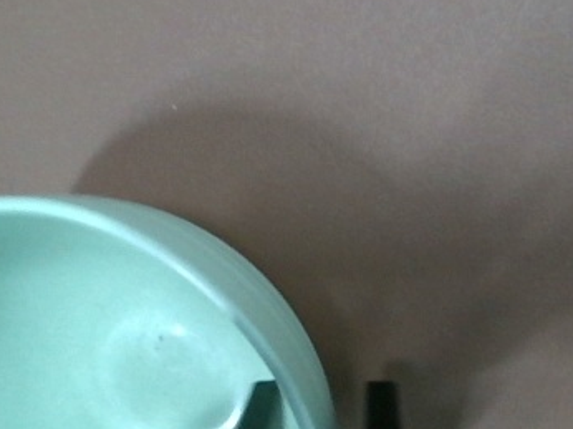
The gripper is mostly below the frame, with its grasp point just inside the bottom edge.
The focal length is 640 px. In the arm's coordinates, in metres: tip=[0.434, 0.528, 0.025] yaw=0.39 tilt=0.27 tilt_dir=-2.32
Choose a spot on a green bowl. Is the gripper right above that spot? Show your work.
Green bowl: pixel (28, 343)
Where the gripper would land: (330, 402)
Error right in the image ≈ -0.090 m
Error up in the image ≈ 0.008 m
Image right, in the arm's axes = (cos(yaw), sin(yaw)) = (cos(0.39), sin(0.39)) = (0.925, 0.380)
Image up, in the arm's axes = (-sin(yaw), cos(yaw)) = (-0.380, 0.925)
Move = error right × image right + error up × image up = -0.090 × (0.925, 0.380) + 0.008 × (-0.380, 0.925) = (-0.086, -0.027) m
New position = tip + move = (0.434, 0.528) + (-0.086, -0.027) = (0.348, 0.501) m
Length of the move = √((-0.086)² + (-0.027)²) = 0.090 m
Lined up (within 0.02 m)? 0.090 ≥ 0.02, so no
